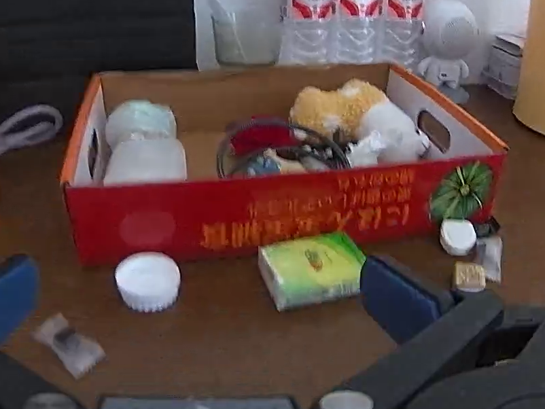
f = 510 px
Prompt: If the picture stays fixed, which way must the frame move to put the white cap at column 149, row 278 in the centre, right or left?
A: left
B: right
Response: A

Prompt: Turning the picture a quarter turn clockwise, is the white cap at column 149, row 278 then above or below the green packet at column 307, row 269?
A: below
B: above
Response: B

